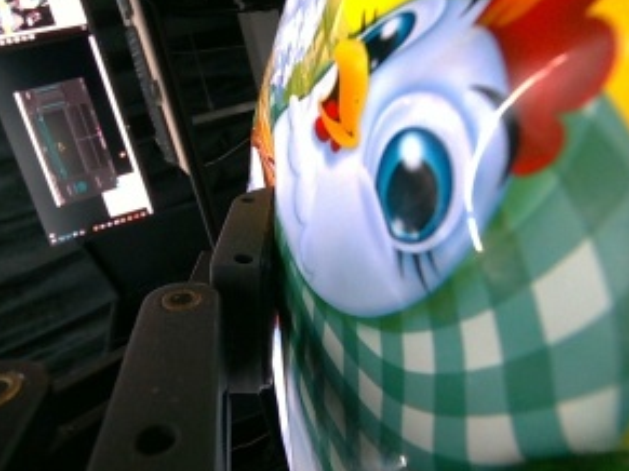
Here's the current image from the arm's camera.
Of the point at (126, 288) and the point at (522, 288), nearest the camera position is the point at (522, 288).
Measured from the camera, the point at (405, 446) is 7 cm away.
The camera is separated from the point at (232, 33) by 214 cm.
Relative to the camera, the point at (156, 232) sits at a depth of 194 cm.
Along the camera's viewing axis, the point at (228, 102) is 214 cm out.
